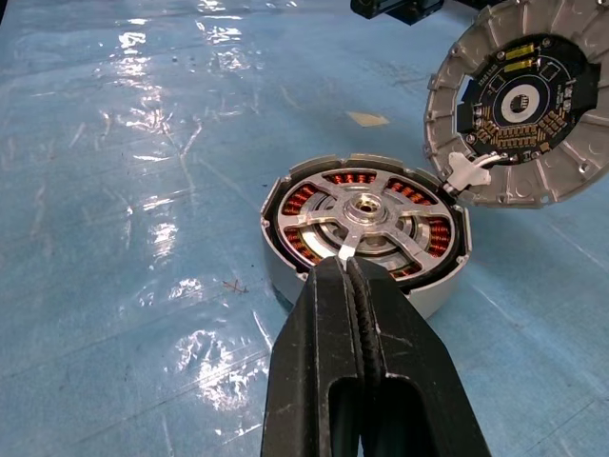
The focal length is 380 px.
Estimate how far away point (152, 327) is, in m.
0.161
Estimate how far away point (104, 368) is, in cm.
14.7
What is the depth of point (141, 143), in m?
0.263
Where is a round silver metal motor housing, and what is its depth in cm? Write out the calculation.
Position in the image: (366, 207)
Edges: (261, 221), (470, 244)
Apparent span = √((470 - 261)² + (244 - 221)²) = 210 px
Actual span ≈ 9.0 cm
Distance from the camera = focal length · actual span / apparent span = 380 · 9.0 / 210 = 16.3 cm
